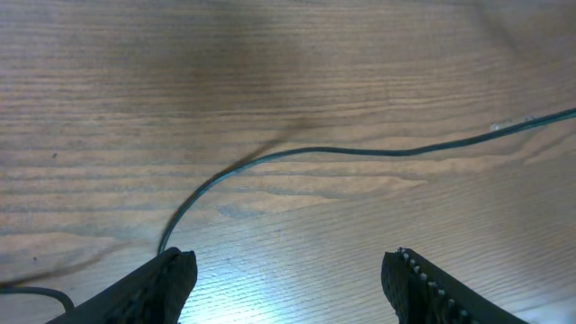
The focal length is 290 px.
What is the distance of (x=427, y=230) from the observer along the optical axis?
297 mm

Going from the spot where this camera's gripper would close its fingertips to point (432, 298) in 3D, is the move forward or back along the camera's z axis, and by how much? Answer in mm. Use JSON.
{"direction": "back", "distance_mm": 23}

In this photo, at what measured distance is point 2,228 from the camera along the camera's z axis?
0.669 ft

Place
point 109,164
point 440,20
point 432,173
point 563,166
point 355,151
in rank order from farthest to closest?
point 563,166
point 440,20
point 432,173
point 355,151
point 109,164

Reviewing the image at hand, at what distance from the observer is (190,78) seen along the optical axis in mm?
247

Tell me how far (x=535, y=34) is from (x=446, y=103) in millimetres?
173

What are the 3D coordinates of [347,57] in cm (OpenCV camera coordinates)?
(5.7, -10.4, 28.9)

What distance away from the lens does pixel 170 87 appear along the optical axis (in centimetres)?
24.2

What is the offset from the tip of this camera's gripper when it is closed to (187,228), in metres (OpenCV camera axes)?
(-0.082, 0.020, 0.141)

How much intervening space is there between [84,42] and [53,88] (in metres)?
0.04

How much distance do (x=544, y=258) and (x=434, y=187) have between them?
172 millimetres

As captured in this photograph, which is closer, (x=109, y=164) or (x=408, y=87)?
(x=109, y=164)

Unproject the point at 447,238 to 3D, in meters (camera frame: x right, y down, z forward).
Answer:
(0.164, 0.080, 0.303)

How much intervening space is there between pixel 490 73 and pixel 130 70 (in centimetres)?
37.7

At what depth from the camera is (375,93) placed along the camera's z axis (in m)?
0.29

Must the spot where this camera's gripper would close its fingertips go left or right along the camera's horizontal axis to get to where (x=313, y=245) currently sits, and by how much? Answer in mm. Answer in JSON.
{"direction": "right", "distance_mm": 22}

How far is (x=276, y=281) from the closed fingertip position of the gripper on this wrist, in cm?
17.2

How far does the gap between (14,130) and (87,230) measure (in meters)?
0.09

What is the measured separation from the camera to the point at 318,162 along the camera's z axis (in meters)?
0.27

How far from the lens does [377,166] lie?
0.29m

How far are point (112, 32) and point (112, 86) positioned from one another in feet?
0.15

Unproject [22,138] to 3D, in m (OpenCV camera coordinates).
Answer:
(-0.195, -0.018, 0.211)

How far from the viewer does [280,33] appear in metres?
0.27

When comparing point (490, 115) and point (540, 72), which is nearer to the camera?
point (490, 115)

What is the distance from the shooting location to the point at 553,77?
0.36m

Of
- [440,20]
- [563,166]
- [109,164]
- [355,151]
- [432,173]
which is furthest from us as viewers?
[563,166]

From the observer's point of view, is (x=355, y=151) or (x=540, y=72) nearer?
(x=355, y=151)
